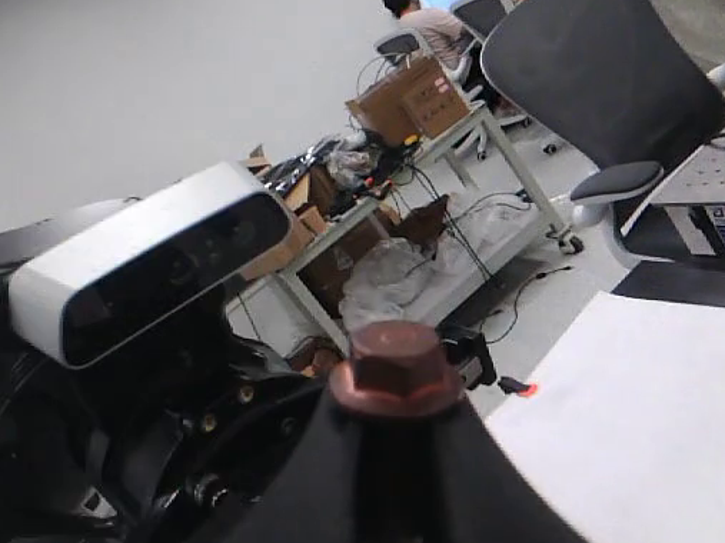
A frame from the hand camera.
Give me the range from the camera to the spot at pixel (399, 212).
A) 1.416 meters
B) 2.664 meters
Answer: B
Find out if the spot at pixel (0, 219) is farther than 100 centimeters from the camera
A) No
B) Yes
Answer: B
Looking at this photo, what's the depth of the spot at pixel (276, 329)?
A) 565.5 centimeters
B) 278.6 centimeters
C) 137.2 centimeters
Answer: B
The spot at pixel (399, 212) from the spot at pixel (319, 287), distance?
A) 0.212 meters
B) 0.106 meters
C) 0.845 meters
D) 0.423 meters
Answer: D
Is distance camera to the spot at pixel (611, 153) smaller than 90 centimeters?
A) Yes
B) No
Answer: B
